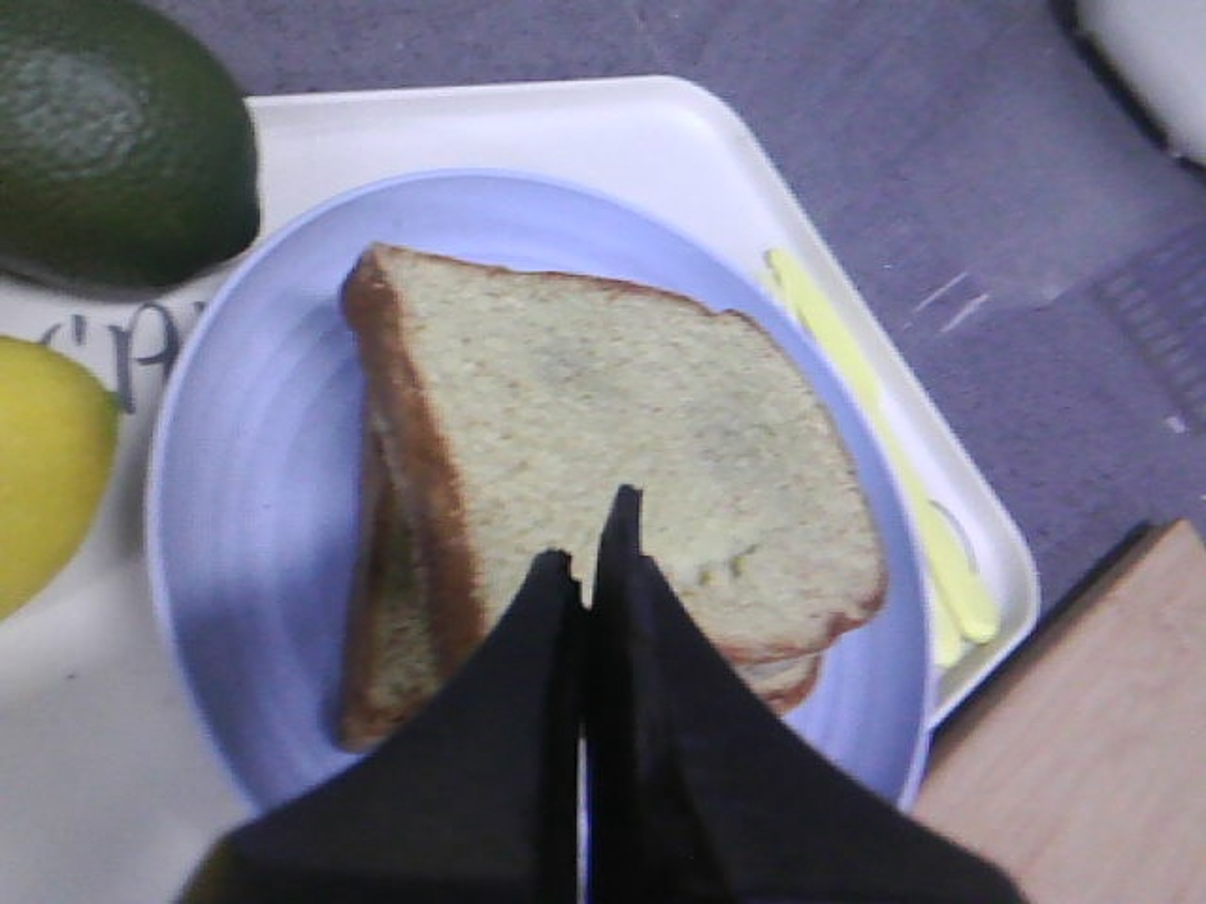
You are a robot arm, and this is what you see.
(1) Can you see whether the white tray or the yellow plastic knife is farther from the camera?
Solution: the yellow plastic knife
